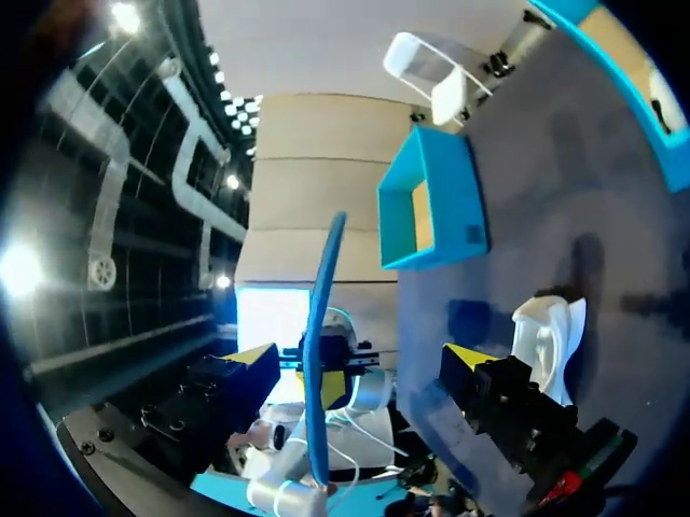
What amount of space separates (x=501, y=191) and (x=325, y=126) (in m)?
2.409

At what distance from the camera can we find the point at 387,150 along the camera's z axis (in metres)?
2.405

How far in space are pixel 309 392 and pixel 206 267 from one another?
6028mm

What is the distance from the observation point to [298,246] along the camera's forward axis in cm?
216.9

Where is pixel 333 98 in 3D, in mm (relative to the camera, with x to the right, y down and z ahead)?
(-313, -1938, 2116)

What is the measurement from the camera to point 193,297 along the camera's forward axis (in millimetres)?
4342

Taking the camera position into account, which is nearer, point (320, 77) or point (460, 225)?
point (460, 225)

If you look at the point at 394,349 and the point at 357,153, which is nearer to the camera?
the point at 394,349

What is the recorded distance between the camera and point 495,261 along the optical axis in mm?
412

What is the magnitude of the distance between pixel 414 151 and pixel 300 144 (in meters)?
2.115

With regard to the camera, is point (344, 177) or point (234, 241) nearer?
point (344, 177)

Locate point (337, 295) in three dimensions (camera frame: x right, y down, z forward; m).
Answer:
(-0.199, 0.271, 1.986)

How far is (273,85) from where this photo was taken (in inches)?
49.25

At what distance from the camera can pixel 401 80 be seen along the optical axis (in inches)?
45.52

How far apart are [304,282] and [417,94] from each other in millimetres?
1844

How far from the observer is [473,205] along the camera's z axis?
0.439 metres

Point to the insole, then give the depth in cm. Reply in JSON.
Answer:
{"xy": [314, 385], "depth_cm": 14.4}

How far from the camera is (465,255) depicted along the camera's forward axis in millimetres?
472
